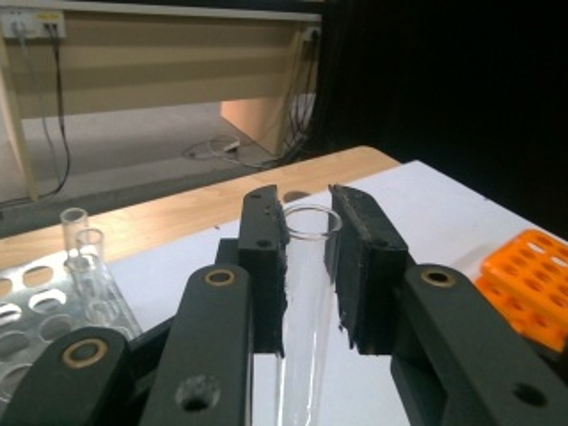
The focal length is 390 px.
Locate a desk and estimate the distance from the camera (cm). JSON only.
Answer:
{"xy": [157, 63], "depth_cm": 145.9}

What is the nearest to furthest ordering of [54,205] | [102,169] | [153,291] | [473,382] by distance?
[473,382] < [153,291] < [54,205] < [102,169]

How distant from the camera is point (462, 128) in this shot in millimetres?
1242

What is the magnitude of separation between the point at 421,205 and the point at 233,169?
4.705ft

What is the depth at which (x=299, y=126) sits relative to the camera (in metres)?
1.994

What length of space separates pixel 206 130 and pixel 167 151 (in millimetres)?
353

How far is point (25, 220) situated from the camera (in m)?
1.336

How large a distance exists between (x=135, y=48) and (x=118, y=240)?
4.013ft

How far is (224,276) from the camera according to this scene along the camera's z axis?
0.244ft

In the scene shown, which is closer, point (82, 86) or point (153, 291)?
point (153, 291)

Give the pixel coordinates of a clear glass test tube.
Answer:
[307, 291]

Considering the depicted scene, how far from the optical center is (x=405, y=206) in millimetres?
530

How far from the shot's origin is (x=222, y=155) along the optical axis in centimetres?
199.1

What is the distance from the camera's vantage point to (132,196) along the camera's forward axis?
1.566 m

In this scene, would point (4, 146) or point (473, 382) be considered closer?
point (473, 382)

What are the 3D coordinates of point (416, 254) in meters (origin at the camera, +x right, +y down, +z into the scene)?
(0.150, 0.048, 0.447)

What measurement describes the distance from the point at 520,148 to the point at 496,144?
6.9 cm

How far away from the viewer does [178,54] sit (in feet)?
4.903

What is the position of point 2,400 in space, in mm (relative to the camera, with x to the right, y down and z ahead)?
(-132, 88, 172)
